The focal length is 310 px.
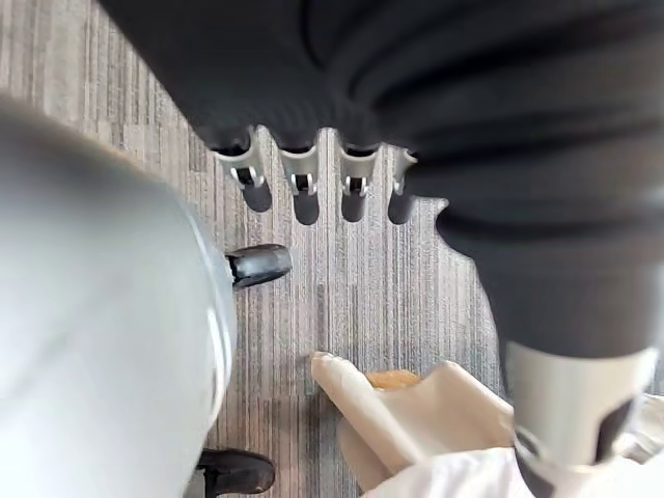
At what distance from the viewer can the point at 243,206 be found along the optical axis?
573 mm

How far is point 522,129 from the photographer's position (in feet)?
0.150

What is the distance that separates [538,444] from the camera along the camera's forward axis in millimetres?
70

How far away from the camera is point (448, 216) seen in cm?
6.4

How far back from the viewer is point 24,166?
105mm

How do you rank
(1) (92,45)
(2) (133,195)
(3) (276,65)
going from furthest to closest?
(1) (92,45) > (2) (133,195) > (3) (276,65)

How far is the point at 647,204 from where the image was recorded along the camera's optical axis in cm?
4.4

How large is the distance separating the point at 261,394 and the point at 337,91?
2.043 feet

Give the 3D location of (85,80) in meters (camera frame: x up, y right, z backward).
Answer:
(0.294, -0.419, -0.512)

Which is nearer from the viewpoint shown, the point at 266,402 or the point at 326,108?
the point at 326,108

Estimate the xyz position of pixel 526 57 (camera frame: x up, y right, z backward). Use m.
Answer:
(0.026, 0.024, -0.041)

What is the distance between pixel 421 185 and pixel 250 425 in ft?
2.137

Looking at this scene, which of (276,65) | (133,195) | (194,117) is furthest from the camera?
(133,195)

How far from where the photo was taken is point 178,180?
546 mm

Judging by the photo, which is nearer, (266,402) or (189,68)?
(189,68)

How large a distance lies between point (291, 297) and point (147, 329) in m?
0.462

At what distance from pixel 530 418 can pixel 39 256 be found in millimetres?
146

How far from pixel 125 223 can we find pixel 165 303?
0.135ft

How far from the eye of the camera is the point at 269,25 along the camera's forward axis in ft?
0.177

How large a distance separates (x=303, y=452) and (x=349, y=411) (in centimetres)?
26.5

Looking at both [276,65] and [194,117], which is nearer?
[276,65]

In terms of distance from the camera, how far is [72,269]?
0.363 ft

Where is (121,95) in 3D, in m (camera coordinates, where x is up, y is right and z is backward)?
(0.273, -0.366, -0.523)
